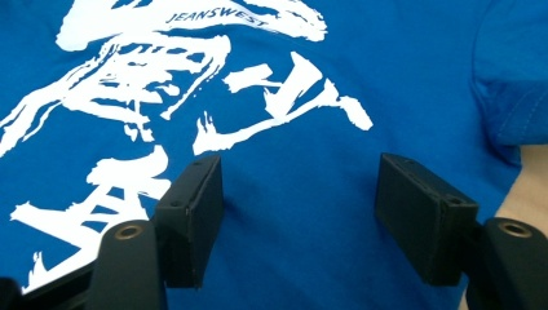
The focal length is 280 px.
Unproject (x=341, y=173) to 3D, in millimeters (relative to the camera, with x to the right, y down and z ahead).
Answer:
(24, 7, 98)

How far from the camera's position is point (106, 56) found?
14.2 centimetres

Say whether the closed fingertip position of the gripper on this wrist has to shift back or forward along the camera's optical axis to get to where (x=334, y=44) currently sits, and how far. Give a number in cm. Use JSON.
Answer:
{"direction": "forward", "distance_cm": 3.6}

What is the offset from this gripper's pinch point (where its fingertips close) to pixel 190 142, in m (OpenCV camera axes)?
(-0.043, -0.011, 0.002)

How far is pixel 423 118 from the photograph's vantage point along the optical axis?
11.2 cm

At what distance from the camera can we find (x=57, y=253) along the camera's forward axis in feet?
0.32

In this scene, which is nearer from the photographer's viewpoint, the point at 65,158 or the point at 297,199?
the point at 297,199

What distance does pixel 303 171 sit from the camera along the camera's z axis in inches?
3.84

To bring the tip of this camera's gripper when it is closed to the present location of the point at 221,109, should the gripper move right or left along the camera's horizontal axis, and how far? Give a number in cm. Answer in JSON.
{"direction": "left", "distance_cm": 3.0}

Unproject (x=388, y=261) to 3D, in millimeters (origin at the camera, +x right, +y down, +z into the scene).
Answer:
(36, 34, 89)

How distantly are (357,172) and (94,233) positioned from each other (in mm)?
96

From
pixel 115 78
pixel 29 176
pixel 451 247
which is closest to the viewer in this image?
pixel 451 247

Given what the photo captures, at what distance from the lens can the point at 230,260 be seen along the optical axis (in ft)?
0.30

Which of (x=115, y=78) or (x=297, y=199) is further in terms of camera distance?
(x=115, y=78)

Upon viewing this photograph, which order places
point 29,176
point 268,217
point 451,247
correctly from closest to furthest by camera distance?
point 451,247, point 268,217, point 29,176

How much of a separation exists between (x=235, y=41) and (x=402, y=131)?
3.65 inches

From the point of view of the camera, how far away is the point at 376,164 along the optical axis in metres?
0.10

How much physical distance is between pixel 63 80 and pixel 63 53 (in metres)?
0.02

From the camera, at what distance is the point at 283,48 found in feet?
0.47

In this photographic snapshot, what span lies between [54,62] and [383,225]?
168mm

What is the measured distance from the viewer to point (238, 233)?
8.9cm

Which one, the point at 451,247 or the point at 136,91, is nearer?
the point at 451,247

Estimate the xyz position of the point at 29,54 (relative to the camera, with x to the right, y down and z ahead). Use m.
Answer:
(-0.125, -0.051, 0.143)

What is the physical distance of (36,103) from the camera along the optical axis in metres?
0.13

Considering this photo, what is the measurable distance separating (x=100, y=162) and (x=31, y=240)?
3.5 cm

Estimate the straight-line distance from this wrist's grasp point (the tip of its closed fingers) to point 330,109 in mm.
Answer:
29

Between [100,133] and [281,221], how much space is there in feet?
0.29
